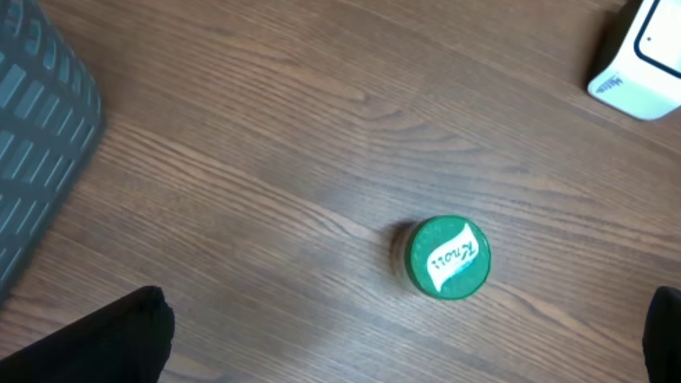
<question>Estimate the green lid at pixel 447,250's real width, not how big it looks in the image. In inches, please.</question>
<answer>Roughly 2.6 inches.</answer>
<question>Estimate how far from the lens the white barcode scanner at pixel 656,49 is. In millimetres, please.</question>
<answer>Around 450 millimetres.</answer>
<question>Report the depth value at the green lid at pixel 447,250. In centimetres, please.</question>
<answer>I'd say 34.8 centimetres.</answer>
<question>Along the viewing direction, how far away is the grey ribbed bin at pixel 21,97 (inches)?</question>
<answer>Approximately 10.2 inches.</answer>
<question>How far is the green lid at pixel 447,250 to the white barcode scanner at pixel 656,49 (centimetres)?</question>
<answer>It's about 30.5 centimetres.</answer>
